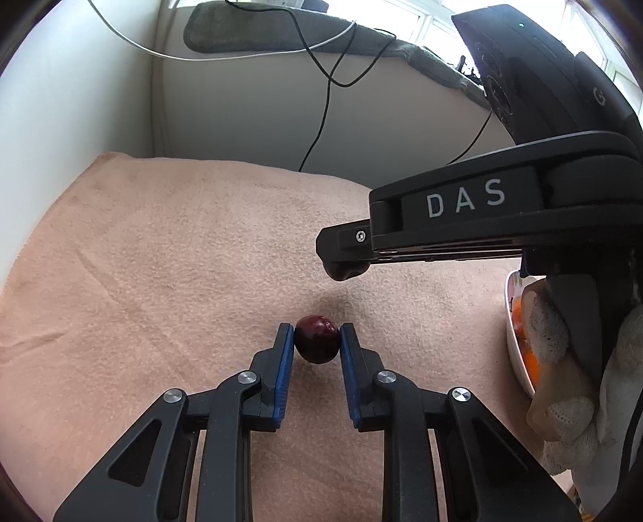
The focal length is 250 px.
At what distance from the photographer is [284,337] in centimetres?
10.5

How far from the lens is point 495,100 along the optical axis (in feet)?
0.279

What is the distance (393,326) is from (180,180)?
0.216 m

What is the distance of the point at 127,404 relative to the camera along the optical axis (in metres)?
0.082

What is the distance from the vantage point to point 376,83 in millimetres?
276

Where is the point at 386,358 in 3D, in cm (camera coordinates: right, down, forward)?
(4.3, 5.7, 14.2)

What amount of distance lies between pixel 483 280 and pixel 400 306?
13.3cm

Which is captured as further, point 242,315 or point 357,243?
point 242,315

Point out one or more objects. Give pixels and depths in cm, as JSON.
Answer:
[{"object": "peach-coloured towel", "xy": [161, 261], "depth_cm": 13.9}, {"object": "dark red cherry", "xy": [316, 339], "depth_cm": 10.8}]

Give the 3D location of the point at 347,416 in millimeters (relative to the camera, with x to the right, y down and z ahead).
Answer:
(16, 80, 115)

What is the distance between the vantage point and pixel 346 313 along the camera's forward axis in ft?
0.511

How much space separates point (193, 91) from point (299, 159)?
205 millimetres

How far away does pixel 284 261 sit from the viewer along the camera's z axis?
168mm

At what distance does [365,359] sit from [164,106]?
421 mm

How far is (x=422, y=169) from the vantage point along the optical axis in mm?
385

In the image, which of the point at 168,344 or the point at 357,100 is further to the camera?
the point at 357,100

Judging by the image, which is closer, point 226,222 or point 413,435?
point 413,435

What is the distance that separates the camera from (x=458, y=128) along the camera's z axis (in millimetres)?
325
